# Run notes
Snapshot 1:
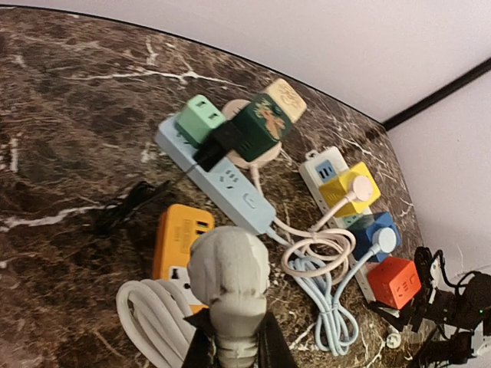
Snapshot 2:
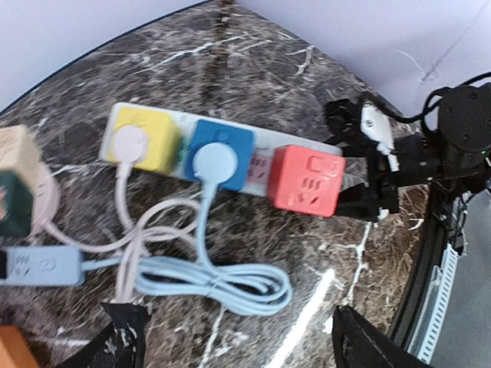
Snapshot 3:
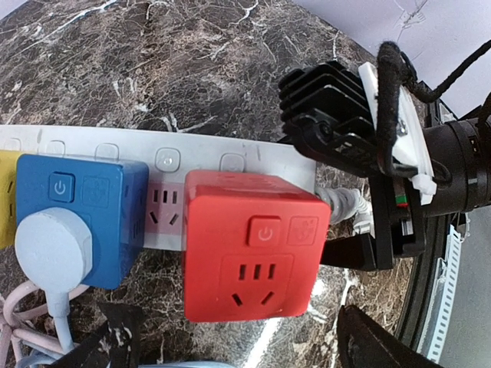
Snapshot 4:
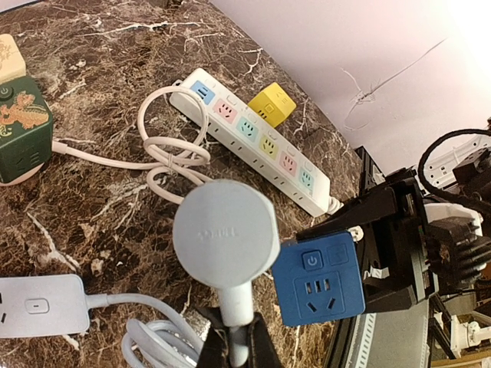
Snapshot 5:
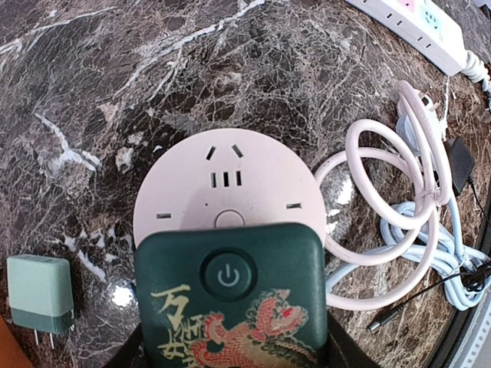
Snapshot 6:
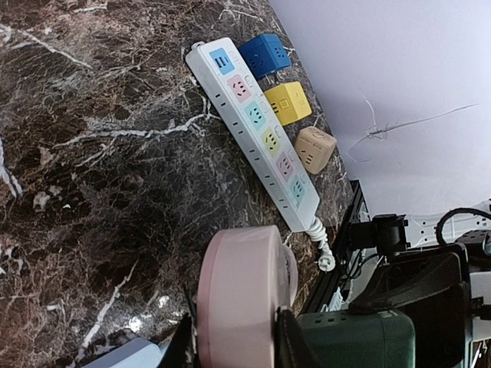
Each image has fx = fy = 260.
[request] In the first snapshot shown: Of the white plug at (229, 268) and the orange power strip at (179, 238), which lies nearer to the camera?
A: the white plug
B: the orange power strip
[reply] A: the white plug
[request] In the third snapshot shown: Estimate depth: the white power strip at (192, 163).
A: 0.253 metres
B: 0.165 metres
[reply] B: 0.165 metres
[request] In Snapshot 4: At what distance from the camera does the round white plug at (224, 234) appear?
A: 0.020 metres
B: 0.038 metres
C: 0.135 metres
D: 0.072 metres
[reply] D: 0.072 metres
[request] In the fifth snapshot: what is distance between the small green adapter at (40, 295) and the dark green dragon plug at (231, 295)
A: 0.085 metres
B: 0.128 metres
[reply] B: 0.128 metres
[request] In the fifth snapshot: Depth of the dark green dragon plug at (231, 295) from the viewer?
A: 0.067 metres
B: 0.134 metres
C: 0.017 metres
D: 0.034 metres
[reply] A: 0.067 metres
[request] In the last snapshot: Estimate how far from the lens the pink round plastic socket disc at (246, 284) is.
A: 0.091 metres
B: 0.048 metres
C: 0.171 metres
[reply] A: 0.091 metres
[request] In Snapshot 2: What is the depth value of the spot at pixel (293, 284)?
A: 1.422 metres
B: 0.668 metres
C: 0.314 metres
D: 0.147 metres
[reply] C: 0.314 metres
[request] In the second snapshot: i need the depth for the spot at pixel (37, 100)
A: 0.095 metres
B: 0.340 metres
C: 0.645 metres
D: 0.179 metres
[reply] B: 0.340 metres
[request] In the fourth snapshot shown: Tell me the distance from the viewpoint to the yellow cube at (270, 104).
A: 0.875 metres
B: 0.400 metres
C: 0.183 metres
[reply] B: 0.400 metres
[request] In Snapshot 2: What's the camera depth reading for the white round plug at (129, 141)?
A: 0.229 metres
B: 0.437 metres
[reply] A: 0.229 metres
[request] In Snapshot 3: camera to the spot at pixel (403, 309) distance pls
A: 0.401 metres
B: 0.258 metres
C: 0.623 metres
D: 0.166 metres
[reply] B: 0.258 metres
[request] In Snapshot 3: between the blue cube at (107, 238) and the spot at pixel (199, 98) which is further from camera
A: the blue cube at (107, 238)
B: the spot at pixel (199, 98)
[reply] B: the spot at pixel (199, 98)
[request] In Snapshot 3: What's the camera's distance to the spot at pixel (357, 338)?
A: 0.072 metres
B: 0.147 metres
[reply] A: 0.072 metres
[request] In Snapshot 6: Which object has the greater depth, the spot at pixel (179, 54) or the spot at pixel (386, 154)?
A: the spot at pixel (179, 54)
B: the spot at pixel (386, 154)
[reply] B: the spot at pixel (386, 154)
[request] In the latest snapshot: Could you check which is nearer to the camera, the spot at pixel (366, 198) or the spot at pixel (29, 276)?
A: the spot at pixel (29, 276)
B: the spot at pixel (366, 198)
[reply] A: the spot at pixel (29, 276)
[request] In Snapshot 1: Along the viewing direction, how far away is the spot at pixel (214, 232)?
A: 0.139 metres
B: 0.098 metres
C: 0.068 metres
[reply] B: 0.098 metres
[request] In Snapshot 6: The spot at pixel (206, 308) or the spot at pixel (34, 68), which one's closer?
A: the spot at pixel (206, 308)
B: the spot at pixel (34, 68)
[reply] A: the spot at pixel (206, 308)
